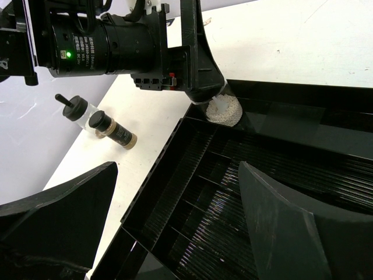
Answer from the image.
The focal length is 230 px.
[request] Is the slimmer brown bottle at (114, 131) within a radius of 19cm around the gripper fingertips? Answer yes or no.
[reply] No
